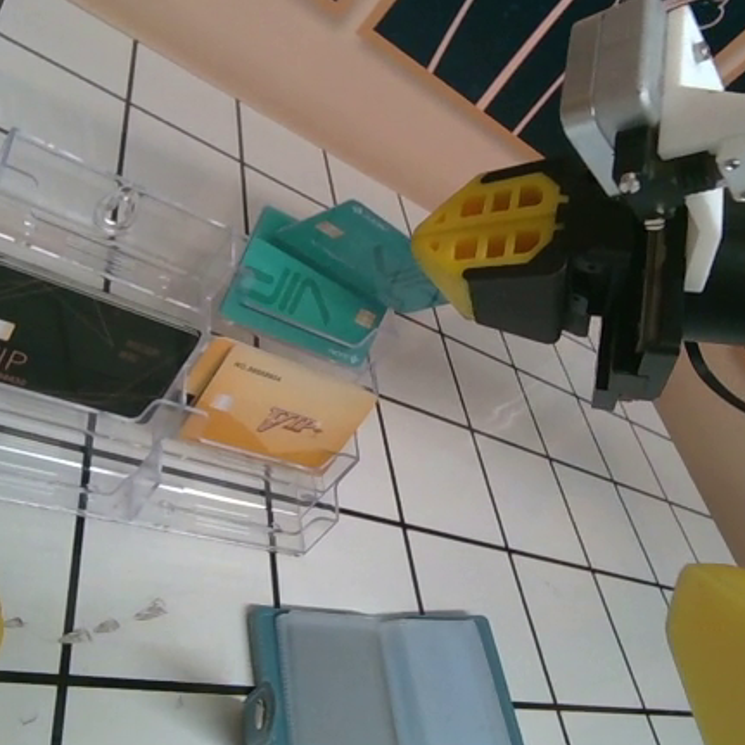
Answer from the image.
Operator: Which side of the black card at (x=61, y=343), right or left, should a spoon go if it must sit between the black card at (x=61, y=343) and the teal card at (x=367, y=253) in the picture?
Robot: Right.
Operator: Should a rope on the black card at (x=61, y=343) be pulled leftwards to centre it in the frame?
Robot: No.
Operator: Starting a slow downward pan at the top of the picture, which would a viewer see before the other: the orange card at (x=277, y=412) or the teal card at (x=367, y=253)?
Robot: The teal card.
